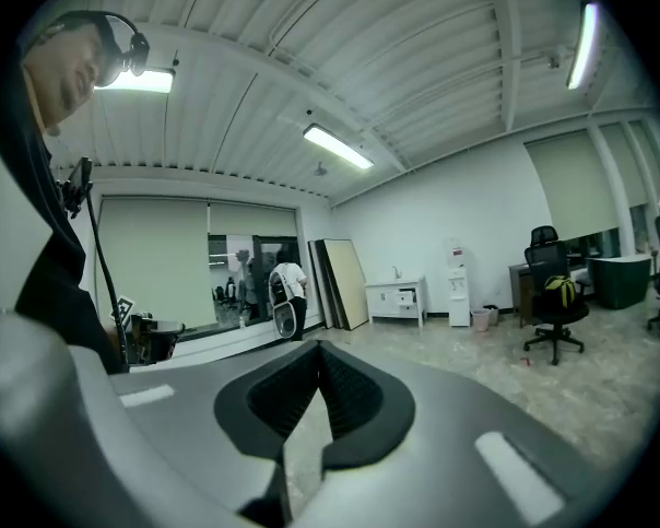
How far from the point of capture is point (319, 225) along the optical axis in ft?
12.184

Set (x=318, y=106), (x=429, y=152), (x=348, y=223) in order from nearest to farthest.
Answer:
1. (x=318, y=106)
2. (x=429, y=152)
3. (x=348, y=223)

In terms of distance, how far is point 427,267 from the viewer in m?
2.753

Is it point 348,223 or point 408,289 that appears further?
point 348,223

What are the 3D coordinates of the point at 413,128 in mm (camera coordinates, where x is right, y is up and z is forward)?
(1221, 1931, 1808)

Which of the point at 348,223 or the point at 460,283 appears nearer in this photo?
the point at 460,283

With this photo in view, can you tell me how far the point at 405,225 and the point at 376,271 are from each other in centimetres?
113.5

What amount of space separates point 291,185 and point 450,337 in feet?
12.140

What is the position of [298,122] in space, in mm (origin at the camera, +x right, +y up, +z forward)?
(-355, 1672, 1559)

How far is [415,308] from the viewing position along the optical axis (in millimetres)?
2511

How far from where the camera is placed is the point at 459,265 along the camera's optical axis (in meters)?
2.096

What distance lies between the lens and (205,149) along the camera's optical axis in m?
1.529

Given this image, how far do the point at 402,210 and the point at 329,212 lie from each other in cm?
182.0

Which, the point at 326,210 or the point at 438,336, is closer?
the point at 438,336

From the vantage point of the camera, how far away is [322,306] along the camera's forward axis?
3207mm

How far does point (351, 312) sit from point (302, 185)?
2.689 metres

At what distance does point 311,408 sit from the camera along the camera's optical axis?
1114 millimetres

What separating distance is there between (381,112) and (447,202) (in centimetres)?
181.8

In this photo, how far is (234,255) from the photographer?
251.7cm

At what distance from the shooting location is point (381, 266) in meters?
3.396

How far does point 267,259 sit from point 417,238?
9.335ft

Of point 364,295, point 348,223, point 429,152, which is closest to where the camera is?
point 429,152

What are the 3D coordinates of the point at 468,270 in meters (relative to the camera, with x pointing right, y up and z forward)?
(2.280, -0.120, 2.273)
